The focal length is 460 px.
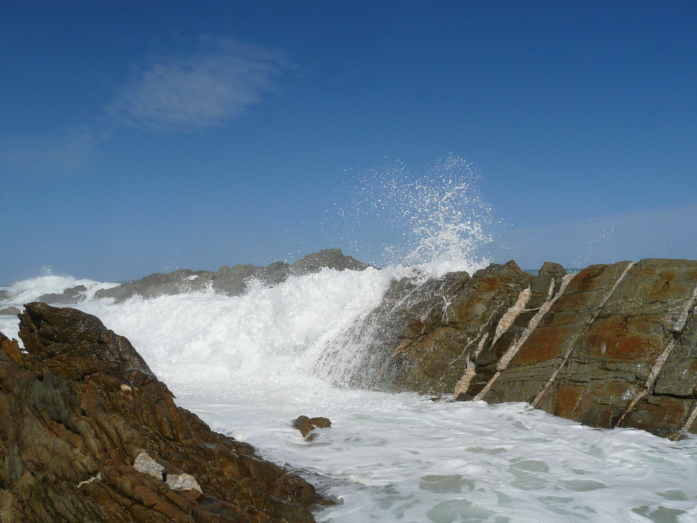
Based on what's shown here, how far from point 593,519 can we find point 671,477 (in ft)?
4.79

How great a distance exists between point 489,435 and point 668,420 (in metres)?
2.26

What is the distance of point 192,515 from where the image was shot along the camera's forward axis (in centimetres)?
324

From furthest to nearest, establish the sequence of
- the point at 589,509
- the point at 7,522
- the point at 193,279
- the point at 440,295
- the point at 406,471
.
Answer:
1. the point at 193,279
2. the point at 440,295
3. the point at 406,471
4. the point at 589,509
5. the point at 7,522

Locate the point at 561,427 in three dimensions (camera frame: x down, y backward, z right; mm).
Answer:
(2269, -6200, 2910)

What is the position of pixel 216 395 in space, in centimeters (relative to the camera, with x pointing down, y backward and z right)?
(259, -894, -254)

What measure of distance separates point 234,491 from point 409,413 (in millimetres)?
3719

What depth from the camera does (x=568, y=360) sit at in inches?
279

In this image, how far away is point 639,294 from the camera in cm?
728

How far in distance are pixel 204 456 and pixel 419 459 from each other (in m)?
2.41

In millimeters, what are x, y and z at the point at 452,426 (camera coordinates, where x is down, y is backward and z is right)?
(2344, -6479, 1483)

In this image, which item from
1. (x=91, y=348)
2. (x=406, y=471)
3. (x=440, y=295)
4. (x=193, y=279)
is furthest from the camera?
(x=193, y=279)

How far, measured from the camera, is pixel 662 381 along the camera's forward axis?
619cm

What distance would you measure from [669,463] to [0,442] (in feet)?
21.6

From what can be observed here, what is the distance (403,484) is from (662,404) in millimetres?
3846

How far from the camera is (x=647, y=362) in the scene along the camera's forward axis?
21.3 ft

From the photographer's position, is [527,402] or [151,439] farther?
[527,402]

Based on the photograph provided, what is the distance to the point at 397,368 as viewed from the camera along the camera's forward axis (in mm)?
8675

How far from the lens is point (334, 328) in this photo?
10.9m

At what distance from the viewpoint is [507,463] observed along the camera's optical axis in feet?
16.9

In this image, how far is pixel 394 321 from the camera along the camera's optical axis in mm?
9660

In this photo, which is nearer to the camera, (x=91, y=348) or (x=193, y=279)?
(x=91, y=348)

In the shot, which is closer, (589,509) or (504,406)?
(589,509)
